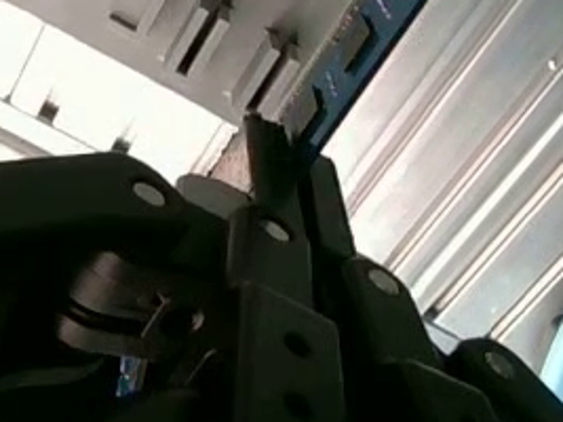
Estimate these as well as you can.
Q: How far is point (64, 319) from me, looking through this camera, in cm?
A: 10.9 centimetres
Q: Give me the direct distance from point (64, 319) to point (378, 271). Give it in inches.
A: 2.0 inches
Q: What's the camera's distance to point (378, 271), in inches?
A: 5.4 inches
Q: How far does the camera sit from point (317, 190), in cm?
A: 15.2 centimetres
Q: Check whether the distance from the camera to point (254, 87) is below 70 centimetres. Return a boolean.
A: true
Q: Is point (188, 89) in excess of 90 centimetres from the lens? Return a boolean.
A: false
